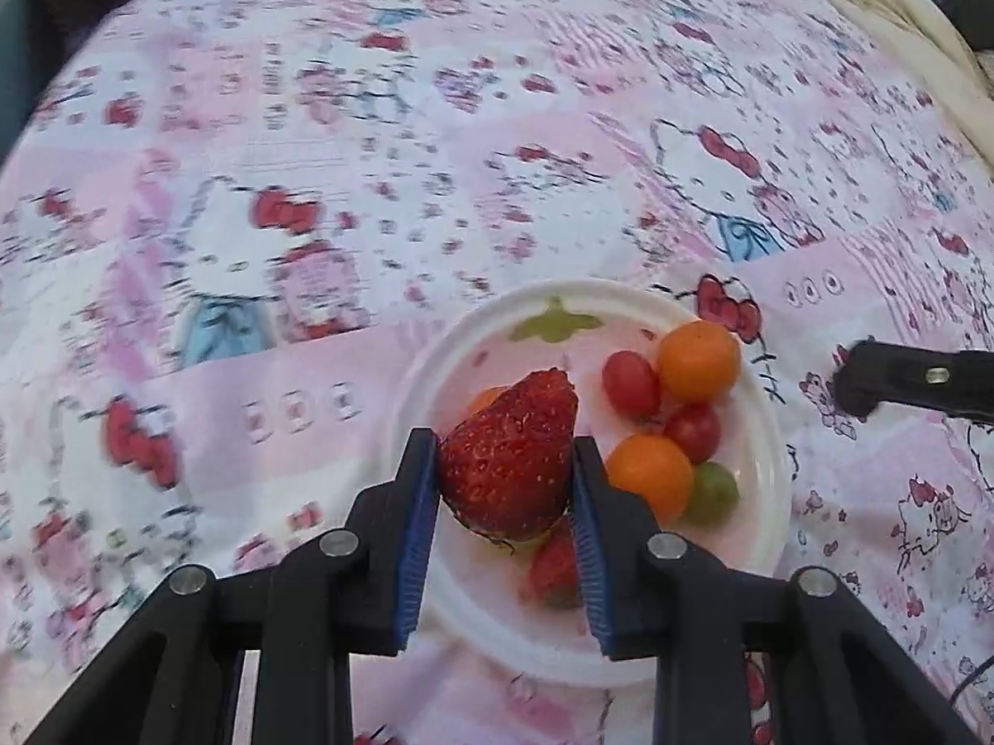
Check whether the width of the large red strawberry located at [510, 451] is under 6 cm. yes
Is the pink Hello Kitty cloth located at [415, 162] farther from the camera than the large red strawberry located at [510, 451], or is it the other way around? Use a full sentence. Of the pink Hello Kitty cloth located at [415, 162] and the large red strawberry located at [510, 451], the more remote from the camera is the pink Hello Kitty cloth.
Which is closer to the camera if you compare the green grape located at [714, 493] and the white plate located at [465, 617]? Use a full sentence. Looking at the green grape located at [714, 493] and the white plate located at [465, 617], what sits nearer the lens is the white plate.
